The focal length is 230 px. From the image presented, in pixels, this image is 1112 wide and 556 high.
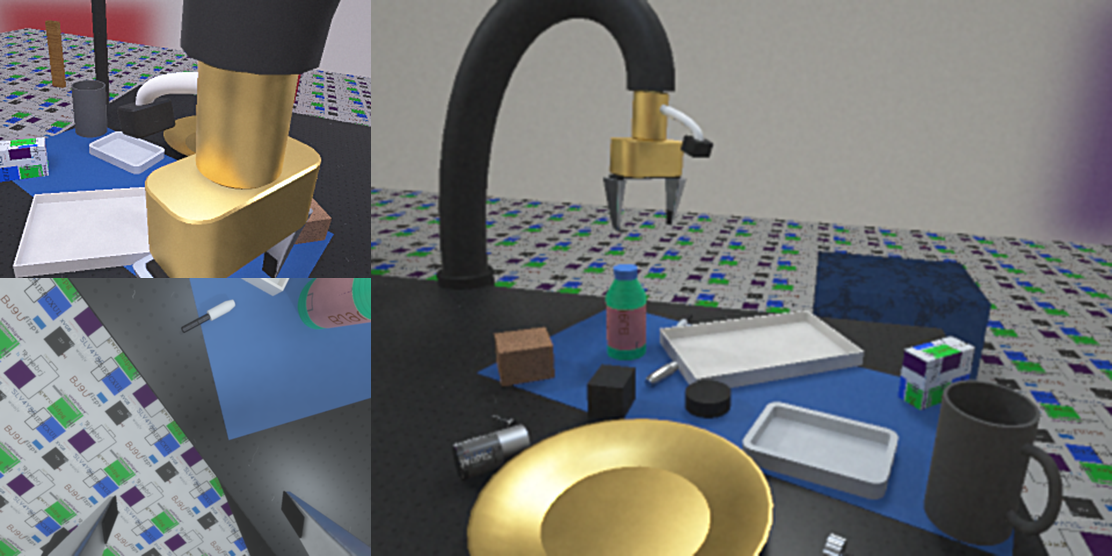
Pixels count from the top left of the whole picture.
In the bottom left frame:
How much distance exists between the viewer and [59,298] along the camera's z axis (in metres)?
0.92

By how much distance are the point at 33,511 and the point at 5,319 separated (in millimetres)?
910

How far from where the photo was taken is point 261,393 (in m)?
0.26

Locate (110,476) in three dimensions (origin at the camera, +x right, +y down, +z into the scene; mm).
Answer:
(-377, 299, 1150)

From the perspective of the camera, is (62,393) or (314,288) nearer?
(314,288)

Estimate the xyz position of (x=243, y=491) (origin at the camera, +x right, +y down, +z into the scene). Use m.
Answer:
(0.074, 0.095, 0.291)

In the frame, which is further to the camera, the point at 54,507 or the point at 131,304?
the point at 54,507

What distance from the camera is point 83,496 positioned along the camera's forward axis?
3.830 ft

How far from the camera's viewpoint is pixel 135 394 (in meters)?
1.05

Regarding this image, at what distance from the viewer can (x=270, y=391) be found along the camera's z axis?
0.841 feet

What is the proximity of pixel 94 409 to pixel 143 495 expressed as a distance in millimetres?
509

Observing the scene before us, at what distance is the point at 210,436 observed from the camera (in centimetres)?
26.6

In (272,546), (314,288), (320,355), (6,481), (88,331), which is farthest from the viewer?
(6,481)

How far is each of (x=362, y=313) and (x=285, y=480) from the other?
0.654 ft

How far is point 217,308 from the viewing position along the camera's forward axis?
0.22 meters

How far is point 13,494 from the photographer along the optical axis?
1132 millimetres

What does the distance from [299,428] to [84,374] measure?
95.5cm
